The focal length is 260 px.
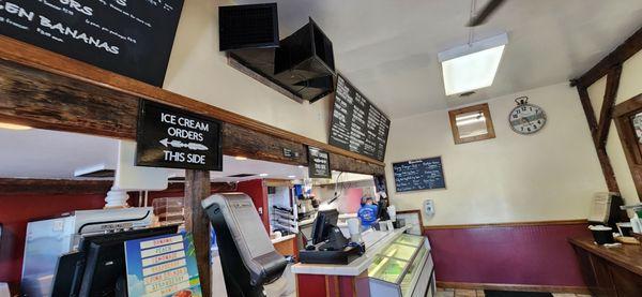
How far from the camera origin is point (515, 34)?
8.42ft

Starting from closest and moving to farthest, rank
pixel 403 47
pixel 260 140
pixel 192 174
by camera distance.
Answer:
1. pixel 192 174
2. pixel 260 140
3. pixel 403 47

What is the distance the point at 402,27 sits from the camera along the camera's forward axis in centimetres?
230

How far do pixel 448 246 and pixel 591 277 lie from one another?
1.67m

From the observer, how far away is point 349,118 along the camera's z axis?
329 centimetres

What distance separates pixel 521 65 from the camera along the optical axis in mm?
3256

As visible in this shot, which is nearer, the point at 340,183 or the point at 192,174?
the point at 192,174

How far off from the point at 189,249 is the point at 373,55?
237 cm

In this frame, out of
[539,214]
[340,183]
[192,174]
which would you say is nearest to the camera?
[192,174]

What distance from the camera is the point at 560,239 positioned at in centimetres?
376

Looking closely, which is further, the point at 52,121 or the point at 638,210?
the point at 638,210

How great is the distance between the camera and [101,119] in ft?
3.36

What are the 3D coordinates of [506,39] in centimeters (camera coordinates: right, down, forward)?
(167, -98, 236)

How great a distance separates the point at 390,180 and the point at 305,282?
10.1ft

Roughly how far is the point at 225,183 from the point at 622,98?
6.32 meters

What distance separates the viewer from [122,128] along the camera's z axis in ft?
3.59

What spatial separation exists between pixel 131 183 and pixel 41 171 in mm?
2390

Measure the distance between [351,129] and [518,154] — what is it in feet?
9.19

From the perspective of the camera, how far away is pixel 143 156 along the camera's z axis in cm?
111

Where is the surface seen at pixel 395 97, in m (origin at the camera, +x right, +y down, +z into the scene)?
(1.12, -0.77, 3.93)

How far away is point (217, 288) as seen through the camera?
3.98m

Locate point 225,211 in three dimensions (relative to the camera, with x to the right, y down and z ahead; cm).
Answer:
(-45, 30, 124)

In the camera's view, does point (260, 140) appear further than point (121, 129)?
Yes
